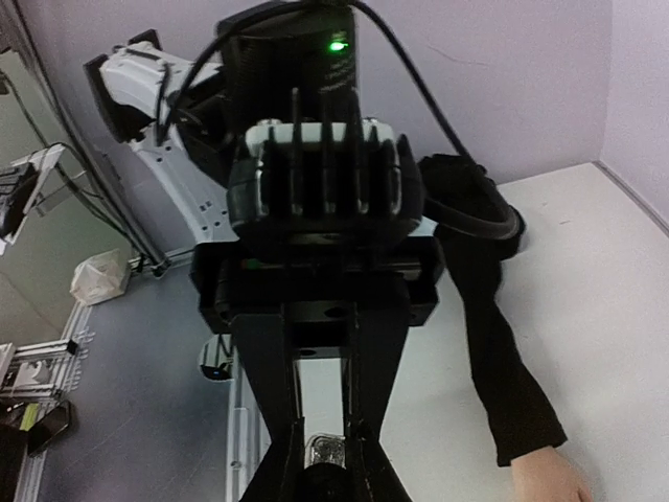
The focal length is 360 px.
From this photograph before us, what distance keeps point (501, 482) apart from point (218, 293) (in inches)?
15.22

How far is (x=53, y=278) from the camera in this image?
124.2cm

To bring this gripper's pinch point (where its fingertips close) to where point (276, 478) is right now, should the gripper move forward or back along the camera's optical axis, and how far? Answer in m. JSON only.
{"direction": "back", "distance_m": 0.028}

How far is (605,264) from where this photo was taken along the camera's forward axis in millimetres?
469

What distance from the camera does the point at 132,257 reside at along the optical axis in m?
0.76

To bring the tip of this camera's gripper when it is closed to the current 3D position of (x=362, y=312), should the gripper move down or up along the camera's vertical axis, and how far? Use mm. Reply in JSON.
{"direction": "up", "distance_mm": 30}

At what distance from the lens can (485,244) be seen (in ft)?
1.63

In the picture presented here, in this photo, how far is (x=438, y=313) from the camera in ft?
1.66

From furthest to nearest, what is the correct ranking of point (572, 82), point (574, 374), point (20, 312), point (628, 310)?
point (20, 312)
point (572, 82)
point (628, 310)
point (574, 374)

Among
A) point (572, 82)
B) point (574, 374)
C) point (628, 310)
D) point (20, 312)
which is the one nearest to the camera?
point (574, 374)

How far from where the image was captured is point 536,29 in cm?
49.4

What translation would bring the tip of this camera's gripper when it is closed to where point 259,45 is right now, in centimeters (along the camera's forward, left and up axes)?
(3.3, 2.9, 13.4)

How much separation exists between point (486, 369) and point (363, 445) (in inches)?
14.12

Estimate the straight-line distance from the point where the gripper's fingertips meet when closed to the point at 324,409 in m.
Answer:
0.39

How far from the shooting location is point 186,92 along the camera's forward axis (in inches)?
9.07

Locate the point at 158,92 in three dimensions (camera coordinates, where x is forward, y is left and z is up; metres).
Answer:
(0.267, 0.145, 0.137)

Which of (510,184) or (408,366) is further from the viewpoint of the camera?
(510,184)

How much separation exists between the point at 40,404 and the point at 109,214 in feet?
1.42

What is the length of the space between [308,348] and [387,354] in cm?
5.1

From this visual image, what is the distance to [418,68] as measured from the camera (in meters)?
0.55

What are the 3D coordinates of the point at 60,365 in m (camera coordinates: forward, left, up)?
(0.614, 0.585, -0.250)

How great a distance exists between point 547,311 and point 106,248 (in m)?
0.91

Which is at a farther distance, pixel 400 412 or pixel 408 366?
pixel 408 366

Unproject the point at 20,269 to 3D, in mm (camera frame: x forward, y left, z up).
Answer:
(1197, 1360, -79)

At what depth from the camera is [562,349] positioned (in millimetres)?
403

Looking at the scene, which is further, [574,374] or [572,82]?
[572,82]

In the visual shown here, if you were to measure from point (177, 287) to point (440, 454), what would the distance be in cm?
57.9
